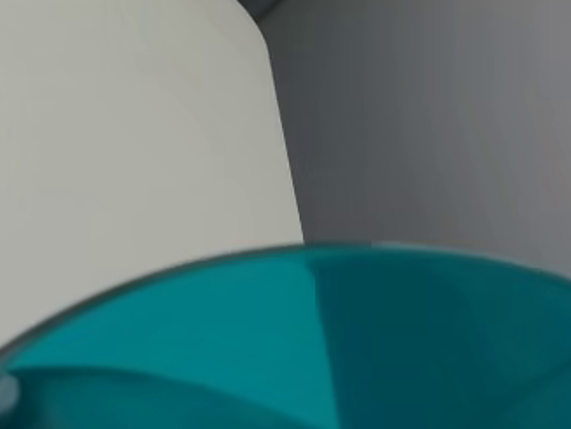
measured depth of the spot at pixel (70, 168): 15.0 inches
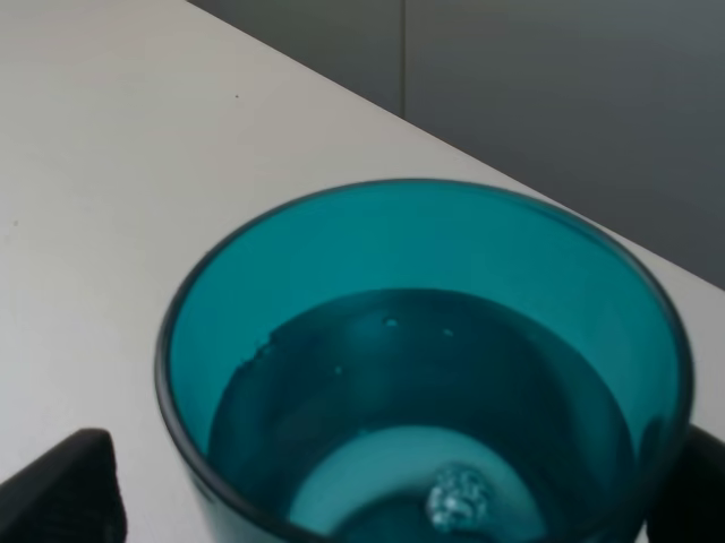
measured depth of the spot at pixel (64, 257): 10.7 inches
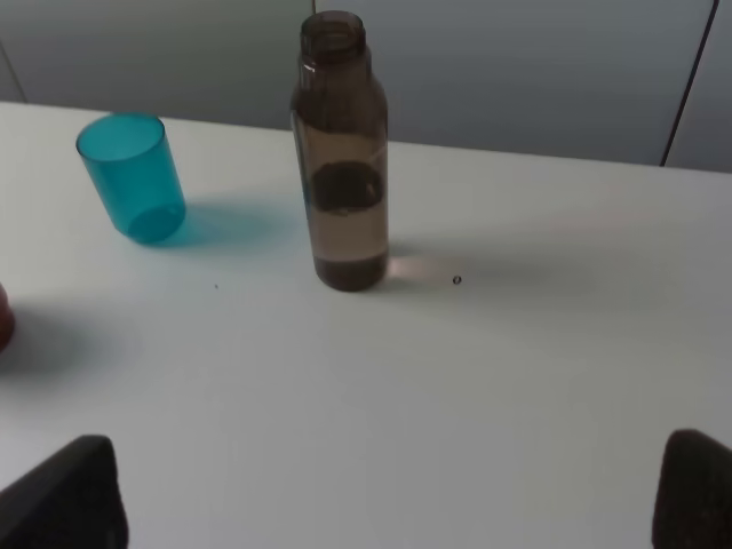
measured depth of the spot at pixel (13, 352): 19.6 inches
